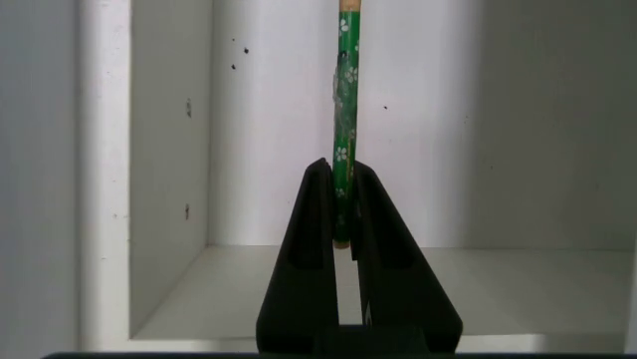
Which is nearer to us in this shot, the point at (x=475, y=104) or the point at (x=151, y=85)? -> the point at (x=151, y=85)
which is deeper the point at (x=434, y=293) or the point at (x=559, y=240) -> the point at (x=559, y=240)
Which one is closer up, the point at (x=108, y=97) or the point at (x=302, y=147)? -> the point at (x=108, y=97)
